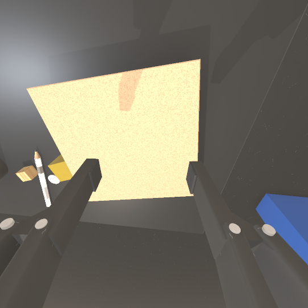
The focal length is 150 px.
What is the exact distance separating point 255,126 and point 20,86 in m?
0.97

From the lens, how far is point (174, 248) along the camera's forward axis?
59.77 inches

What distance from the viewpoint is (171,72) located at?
128 mm

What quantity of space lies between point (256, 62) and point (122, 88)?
14.1 cm

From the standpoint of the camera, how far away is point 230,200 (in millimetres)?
1123

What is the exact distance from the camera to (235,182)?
1032mm

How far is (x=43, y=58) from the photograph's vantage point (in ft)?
0.52

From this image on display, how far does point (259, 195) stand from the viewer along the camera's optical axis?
1.08 metres

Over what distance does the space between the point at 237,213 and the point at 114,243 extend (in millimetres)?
1228

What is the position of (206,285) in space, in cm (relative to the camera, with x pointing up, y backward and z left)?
(-177.3, -197.4, -69.7)

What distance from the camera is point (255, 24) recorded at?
0.14 m

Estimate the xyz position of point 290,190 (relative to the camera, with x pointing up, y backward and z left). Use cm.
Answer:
(-25.9, -104.9, -95.2)

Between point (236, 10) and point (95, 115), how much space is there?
0.540 ft

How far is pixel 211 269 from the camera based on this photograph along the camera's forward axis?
1719 millimetres

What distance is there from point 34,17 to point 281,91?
37.58 inches

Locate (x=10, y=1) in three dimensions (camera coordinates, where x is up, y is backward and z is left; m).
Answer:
(0.145, -0.135, 0.137)

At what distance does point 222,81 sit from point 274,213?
1.19 meters

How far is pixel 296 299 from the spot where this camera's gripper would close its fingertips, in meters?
0.10

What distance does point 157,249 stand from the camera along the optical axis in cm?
154.6
